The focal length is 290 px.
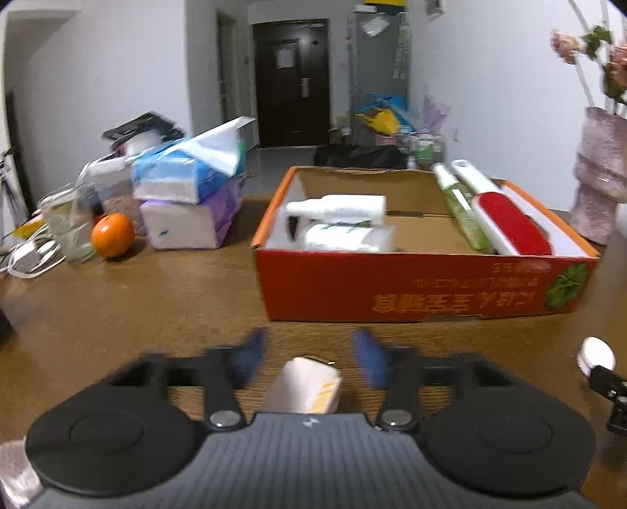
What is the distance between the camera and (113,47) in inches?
66.77

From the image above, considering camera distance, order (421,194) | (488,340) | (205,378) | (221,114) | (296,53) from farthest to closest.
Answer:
(296,53) > (221,114) > (421,194) > (488,340) > (205,378)

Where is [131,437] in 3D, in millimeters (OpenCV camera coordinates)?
(-38, 37, 45)

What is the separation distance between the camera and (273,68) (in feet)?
12.183

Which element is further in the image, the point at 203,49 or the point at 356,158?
the point at 203,49

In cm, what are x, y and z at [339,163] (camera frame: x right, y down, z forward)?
(13.6, -47.9, 137.9)

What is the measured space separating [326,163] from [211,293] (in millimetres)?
1208

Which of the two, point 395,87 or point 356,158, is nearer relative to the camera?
point 356,158

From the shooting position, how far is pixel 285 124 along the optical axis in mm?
4204

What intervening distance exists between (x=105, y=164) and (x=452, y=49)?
1939mm

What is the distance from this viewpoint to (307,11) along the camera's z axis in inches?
124.16

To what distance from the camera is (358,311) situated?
22.8cm

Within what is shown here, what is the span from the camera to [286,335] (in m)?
0.228

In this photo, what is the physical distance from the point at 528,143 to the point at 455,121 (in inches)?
29.95

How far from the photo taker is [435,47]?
1556mm

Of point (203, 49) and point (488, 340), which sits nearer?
point (488, 340)

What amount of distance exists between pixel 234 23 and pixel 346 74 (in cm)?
182.4

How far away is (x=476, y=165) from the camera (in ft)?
4.278

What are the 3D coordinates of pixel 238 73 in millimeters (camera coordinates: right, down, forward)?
(-991, -2546, 3284)

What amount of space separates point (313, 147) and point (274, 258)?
450.0 centimetres

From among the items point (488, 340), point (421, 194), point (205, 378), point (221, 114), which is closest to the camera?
point (205, 378)

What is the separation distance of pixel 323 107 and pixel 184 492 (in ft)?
15.355

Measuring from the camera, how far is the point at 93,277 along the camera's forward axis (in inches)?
11.84
